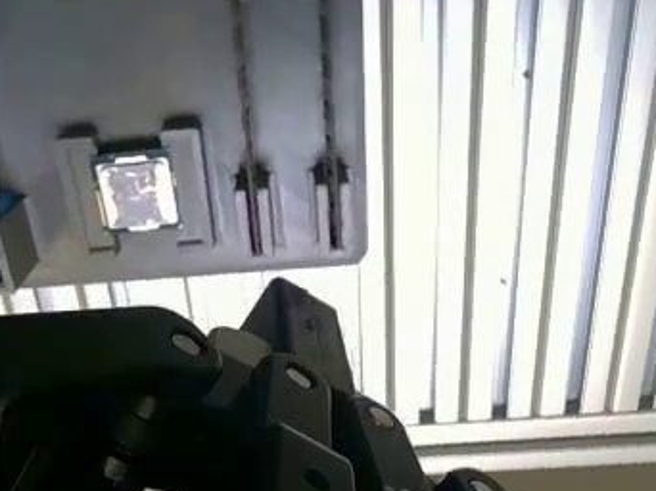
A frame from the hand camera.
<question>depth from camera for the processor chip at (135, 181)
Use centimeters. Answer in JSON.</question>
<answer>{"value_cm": 33.7}</answer>
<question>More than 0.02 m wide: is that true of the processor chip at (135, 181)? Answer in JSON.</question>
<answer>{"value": true}</answer>
